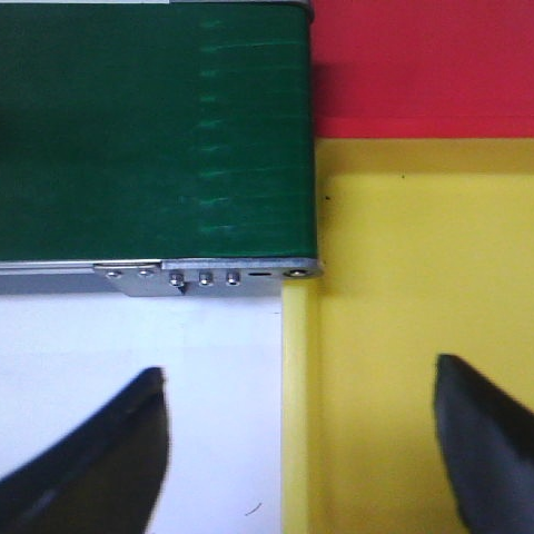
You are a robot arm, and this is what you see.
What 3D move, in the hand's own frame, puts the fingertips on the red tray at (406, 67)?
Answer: Right by 71 mm, then up by 58 mm, then forward by 302 mm
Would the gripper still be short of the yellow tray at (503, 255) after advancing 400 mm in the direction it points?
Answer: No
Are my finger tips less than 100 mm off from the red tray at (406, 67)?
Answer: No
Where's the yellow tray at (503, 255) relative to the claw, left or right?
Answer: Right
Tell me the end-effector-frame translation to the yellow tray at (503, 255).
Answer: Right by 125 mm, then down by 50 mm, then forward by 225 mm
